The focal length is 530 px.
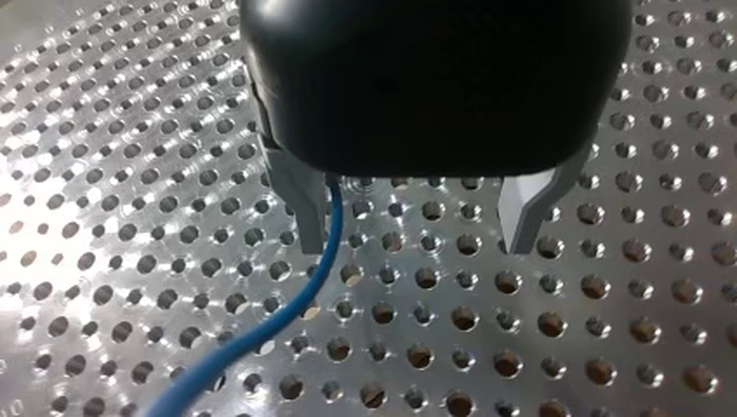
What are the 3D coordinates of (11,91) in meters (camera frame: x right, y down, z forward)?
(-0.196, -0.072, 0.284)

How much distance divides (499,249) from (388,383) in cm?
6.2

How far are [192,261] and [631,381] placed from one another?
16.4 cm

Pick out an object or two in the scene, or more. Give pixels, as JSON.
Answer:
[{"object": "blue cable", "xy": [299, 299]}]

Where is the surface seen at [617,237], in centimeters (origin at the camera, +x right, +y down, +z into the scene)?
(8.6, 0.4, 18.7)

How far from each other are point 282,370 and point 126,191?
0.115 m

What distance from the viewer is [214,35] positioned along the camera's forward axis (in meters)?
0.278

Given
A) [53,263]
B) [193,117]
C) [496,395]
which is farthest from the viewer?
[193,117]

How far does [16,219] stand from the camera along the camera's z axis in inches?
9.40

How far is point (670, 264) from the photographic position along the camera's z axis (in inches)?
7.06

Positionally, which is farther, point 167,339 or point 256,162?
point 256,162

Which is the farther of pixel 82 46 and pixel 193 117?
pixel 82 46

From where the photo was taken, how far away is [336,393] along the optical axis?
0.181 meters

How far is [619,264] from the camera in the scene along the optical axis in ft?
0.598

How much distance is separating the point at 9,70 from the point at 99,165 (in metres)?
0.110

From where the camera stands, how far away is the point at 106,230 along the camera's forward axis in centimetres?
22.7

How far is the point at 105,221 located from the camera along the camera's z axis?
230mm

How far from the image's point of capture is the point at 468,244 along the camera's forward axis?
20.0 cm
